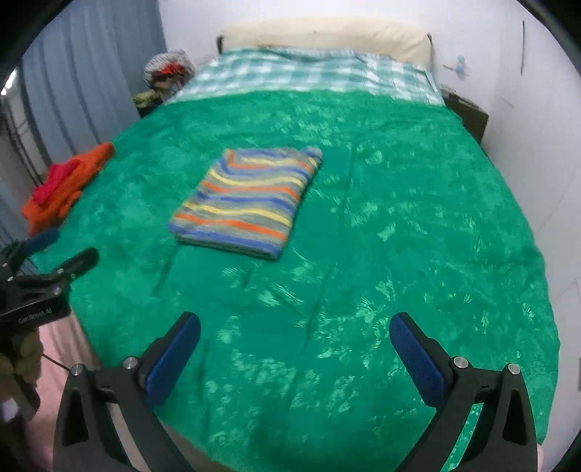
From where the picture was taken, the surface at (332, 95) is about 784 mm away.
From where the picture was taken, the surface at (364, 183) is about 365 mm away.
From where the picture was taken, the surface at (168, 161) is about 516 mm away.
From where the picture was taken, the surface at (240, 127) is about 589 mm away.
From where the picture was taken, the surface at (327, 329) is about 229 mm away.
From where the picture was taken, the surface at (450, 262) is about 254 mm away.
